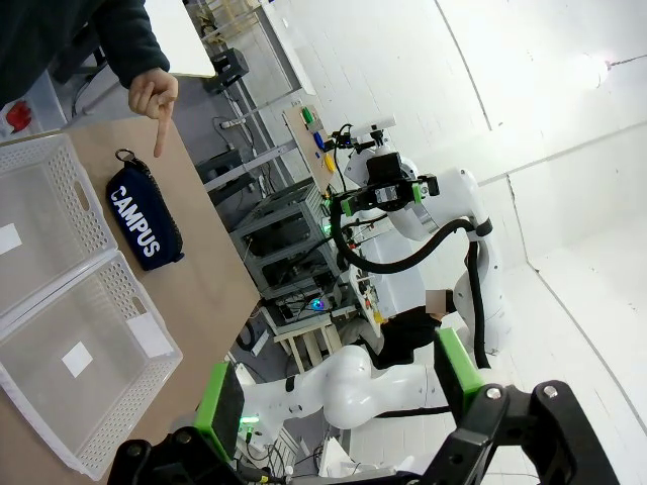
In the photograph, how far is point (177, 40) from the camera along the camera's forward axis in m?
1.058

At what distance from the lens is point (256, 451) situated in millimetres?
901

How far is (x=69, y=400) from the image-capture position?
39.9 cm

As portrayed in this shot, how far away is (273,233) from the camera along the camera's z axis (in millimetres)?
2639

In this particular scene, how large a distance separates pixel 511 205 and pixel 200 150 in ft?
11.632

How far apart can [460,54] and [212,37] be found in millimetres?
2698

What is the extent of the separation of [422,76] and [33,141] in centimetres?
400.0

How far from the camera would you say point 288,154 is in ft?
13.410

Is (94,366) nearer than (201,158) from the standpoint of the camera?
Yes

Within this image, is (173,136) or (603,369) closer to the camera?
(173,136)

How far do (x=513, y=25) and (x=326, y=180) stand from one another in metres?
3.063

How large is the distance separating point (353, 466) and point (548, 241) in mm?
4221

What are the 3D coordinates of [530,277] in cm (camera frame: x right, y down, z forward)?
(253.0, 36.0, 406.4)

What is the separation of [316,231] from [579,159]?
3588mm

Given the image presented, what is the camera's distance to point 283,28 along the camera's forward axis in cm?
300.1

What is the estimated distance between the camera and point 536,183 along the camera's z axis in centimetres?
392.8

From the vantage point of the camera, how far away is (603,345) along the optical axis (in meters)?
2.467

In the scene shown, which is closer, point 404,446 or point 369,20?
point 404,446

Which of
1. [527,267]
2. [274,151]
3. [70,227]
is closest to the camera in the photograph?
[70,227]

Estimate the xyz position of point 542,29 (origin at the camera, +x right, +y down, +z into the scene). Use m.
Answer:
(2.507, -2.535, 3.179)

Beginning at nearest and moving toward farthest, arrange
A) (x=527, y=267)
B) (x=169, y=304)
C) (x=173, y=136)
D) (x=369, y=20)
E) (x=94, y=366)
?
1. (x=94, y=366)
2. (x=169, y=304)
3. (x=173, y=136)
4. (x=369, y=20)
5. (x=527, y=267)

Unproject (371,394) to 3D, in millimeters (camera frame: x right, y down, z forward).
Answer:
(105, 337, 798)

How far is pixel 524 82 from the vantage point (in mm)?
3489
